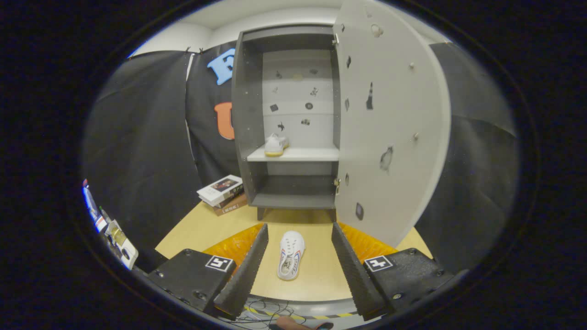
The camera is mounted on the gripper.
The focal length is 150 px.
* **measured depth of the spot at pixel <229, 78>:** 600 millimetres
